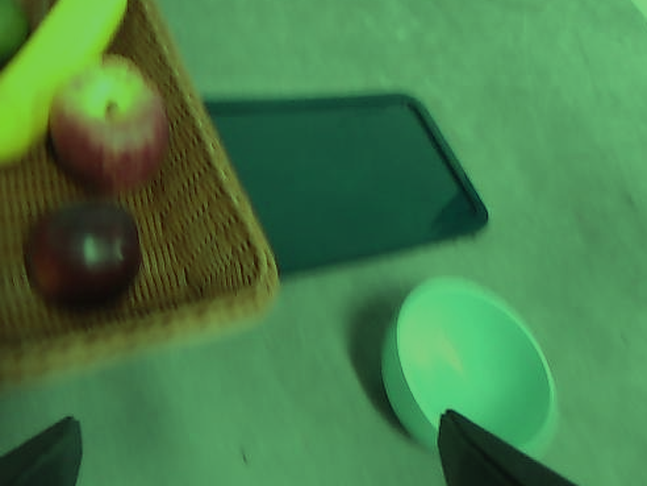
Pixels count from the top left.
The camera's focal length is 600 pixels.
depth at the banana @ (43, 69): 37 cm
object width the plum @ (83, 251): 7 cm
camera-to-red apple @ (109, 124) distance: 35 cm
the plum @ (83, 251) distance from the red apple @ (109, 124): 8 cm
